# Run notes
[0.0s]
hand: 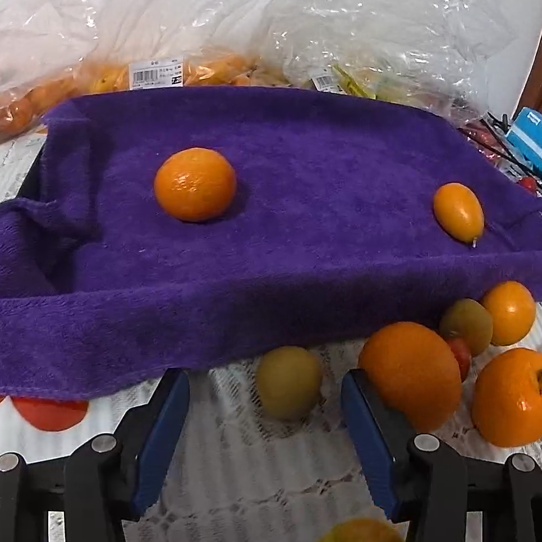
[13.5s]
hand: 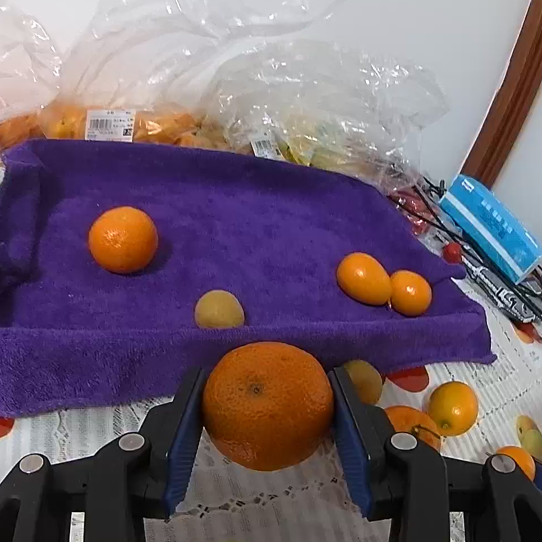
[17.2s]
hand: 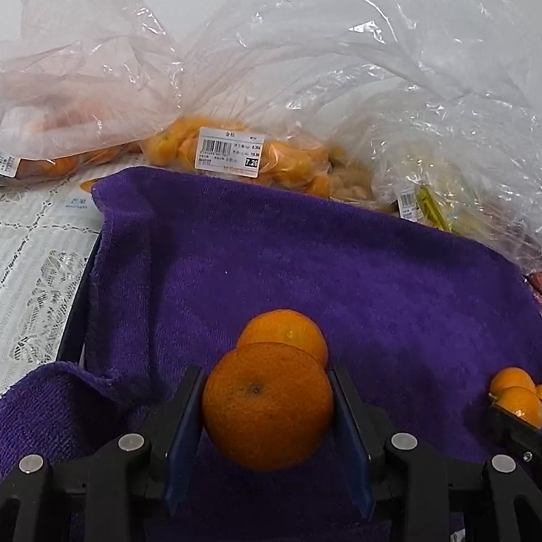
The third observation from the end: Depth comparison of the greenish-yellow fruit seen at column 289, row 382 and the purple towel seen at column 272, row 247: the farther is the purple towel.
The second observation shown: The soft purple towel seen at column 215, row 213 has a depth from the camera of eleven inches.
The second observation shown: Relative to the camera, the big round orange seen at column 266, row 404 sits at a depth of four inches.
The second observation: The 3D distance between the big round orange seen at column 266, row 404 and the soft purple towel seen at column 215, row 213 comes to eight inches.
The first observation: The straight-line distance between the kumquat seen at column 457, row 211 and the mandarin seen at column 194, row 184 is six inches.
